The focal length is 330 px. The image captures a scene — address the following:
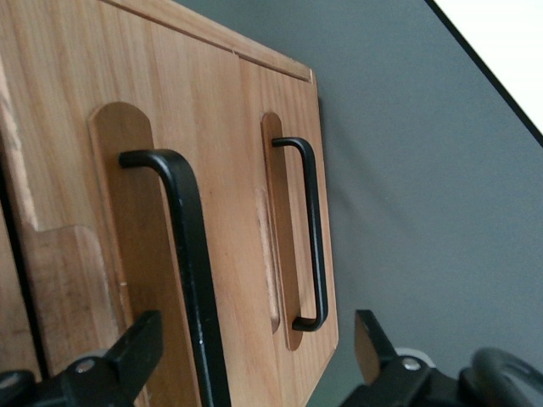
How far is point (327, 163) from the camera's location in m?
0.392

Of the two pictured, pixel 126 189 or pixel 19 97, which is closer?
pixel 19 97

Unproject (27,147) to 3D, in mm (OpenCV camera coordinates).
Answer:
(-85, -19, 110)

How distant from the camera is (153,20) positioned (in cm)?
16.7

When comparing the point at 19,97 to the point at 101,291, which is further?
the point at 101,291

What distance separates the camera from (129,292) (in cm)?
14.1

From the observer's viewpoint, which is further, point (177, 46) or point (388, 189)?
point (388, 189)

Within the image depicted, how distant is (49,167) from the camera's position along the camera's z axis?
4.57 inches

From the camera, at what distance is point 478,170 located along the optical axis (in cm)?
31.9

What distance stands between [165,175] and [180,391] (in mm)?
111

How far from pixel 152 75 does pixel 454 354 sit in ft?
1.328

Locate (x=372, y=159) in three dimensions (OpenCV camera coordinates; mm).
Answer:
(108, -49, 365)

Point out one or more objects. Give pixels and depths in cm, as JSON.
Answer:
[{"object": "matching handle", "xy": [311, 237], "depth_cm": 26.8}]

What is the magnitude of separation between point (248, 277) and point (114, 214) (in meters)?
0.118

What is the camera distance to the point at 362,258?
39.4 centimetres

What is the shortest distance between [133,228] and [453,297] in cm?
34.3

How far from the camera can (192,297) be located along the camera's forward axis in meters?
0.134

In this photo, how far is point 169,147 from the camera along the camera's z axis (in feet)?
0.551
